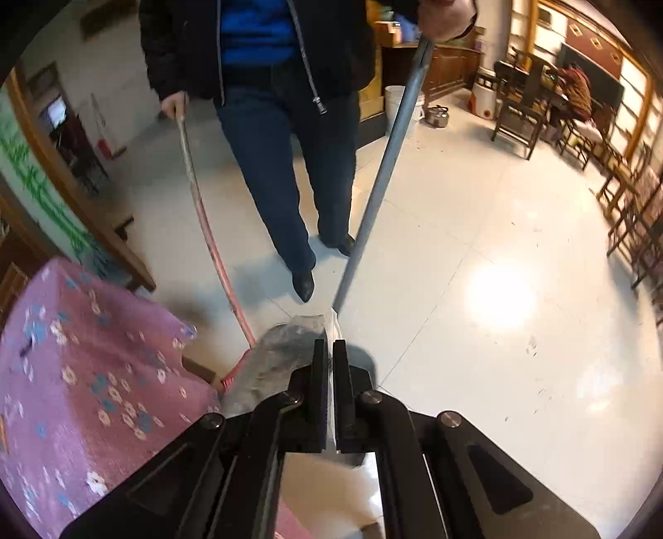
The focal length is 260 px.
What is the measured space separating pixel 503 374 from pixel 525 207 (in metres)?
0.939

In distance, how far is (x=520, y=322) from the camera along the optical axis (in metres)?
0.752

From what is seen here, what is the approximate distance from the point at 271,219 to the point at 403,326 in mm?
520

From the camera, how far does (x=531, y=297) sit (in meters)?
0.794

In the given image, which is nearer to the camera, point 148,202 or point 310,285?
point 310,285

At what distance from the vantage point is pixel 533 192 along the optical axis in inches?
43.99

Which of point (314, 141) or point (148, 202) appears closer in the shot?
point (314, 141)

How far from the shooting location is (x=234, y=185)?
126.5cm

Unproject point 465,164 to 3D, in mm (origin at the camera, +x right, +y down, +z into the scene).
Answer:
(817, -691, 1244)

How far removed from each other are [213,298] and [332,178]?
602 mm

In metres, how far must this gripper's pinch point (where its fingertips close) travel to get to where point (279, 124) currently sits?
0.513

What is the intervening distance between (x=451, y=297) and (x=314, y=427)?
884mm

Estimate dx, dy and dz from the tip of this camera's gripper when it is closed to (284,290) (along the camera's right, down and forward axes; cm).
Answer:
(-15.1, -0.5, 75.4)

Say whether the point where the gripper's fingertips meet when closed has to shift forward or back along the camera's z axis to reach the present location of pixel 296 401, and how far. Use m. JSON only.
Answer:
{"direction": "back", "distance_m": 0.054}

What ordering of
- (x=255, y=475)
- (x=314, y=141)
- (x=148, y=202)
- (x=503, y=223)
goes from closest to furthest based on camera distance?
1. (x=255, y=475)
2. (x=314, y=141)
3. (x=503, y=223)
4. (x=148, y=202)

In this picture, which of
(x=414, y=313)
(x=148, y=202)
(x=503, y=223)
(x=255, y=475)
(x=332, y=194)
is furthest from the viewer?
(x=148, y=202)

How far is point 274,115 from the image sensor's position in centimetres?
44.4

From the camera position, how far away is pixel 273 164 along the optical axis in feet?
1.739

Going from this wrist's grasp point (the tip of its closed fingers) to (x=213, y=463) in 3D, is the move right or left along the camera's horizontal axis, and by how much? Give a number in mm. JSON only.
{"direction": "left", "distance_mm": 31}

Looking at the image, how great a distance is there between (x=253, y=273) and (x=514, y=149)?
2009 millimetres

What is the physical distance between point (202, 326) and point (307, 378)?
34.02 inches

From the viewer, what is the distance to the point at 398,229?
1004 millimetres

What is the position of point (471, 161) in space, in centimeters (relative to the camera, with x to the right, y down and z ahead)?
(87.6, -72.6, 126.0)

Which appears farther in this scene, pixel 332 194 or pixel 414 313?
pixel 414 313

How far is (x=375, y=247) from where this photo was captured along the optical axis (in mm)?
967

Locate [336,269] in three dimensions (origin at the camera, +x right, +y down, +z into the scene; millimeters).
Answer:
(29, -40, 912)

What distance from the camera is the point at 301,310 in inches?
33.07
